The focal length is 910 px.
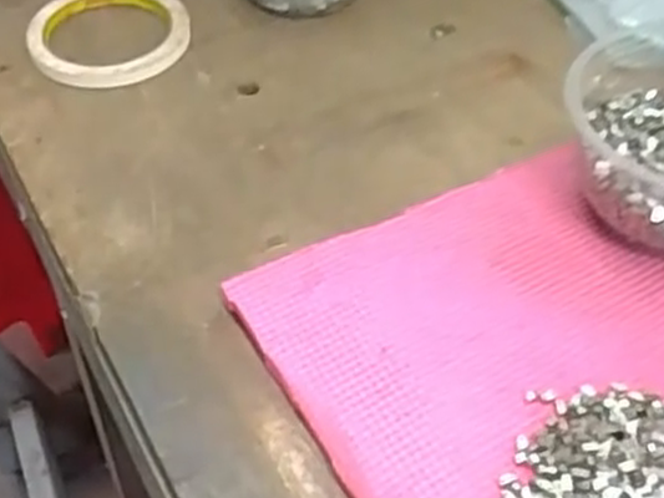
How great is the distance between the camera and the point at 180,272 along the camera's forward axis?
1.411 ft

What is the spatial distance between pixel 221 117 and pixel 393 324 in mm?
170

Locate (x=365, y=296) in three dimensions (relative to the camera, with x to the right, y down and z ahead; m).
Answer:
(0.014, 0.021, 0.401)

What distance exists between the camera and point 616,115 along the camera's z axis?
1.419 ft

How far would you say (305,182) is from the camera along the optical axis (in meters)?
0.47

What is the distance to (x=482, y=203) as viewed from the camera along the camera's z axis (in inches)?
17.50

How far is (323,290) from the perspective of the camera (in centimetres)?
40.4

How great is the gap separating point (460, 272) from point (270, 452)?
12.1cm

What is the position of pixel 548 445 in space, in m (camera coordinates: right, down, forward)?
(0.081, 0.074, 0.354)

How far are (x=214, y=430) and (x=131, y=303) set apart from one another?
0.08m

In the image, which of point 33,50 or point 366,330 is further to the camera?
point 33,50

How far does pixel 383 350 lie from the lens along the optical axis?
386 mm

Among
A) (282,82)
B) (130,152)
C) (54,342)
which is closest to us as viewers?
(130,152)

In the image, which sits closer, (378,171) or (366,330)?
(366,330)

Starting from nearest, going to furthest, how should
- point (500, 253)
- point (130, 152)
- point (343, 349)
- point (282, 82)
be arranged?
point (343, 349) → point (500, 253) → point (130, 152) → point (282, 82)

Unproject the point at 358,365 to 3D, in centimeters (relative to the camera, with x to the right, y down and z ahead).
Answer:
(1.0, 4.8, 37.9)

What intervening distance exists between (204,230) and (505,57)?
212 mm

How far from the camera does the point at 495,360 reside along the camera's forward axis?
38.8cm

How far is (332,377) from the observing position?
0.38 m

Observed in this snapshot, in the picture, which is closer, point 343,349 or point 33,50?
point 343,349

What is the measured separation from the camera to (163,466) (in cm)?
36.0

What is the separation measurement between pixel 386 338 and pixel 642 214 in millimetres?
122

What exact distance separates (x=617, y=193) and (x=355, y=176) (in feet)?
0.43
